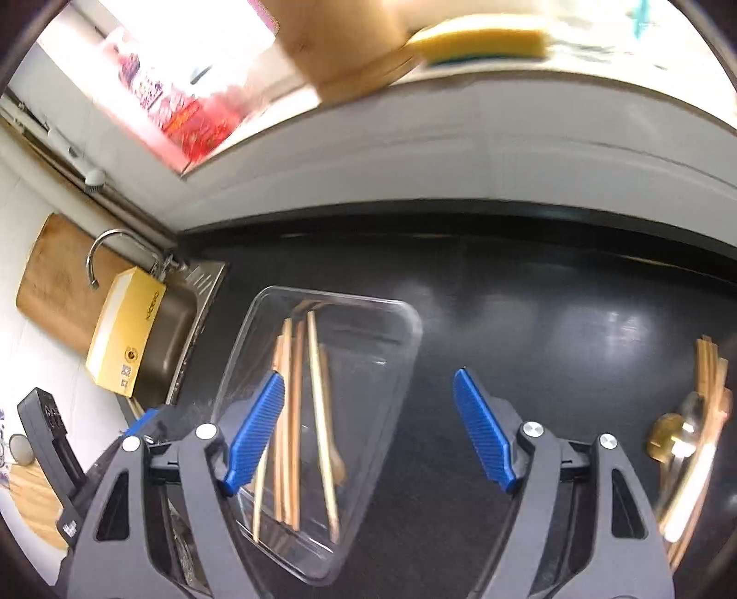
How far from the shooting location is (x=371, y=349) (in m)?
0.280

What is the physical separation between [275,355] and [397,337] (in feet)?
0.500

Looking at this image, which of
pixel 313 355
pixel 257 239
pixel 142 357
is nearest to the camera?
pixel 313 355

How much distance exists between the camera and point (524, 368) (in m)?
0.211

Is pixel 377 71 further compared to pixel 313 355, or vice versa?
pixel 313 355

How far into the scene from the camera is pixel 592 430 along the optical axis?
160 mm

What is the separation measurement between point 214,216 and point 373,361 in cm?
44.2

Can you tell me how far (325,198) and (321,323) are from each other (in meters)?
0.155

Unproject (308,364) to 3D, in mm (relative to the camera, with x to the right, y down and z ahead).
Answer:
(-68, 68, 303)

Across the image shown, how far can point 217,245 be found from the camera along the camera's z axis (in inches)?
21.28

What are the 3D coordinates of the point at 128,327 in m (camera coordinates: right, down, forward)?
(-0.578, 0.060, 0.491)

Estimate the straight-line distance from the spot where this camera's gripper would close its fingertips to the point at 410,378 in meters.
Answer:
0.133

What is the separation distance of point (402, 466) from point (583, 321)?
207mm

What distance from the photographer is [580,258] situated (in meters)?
0.222

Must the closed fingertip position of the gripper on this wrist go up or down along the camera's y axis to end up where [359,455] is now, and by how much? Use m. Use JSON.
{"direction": "down", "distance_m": 0.106}

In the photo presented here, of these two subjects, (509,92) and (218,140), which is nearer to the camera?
(509,92)

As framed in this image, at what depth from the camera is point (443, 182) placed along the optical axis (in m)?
0.250

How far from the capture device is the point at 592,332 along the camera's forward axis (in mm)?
192

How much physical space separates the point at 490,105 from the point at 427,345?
213 mm

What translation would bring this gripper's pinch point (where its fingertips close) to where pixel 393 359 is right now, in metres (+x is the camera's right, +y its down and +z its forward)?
(0.021, 0.018, 0.137)

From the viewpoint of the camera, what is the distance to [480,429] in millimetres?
86

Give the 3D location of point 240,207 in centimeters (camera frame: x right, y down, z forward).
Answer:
(-21.6, -15.9, 41.9)

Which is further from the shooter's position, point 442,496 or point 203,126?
point 203,126

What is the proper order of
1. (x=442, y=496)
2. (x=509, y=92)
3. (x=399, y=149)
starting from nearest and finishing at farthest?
1. (x=509, y=92)
2. (x=442, y=496)
3. (x=399, y=149)

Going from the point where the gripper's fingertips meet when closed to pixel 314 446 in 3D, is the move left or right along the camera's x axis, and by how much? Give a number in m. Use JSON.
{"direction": "left", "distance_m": 0.058}

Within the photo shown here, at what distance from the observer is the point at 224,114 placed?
28.1 centimetres

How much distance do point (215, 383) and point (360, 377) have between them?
0.800 feet
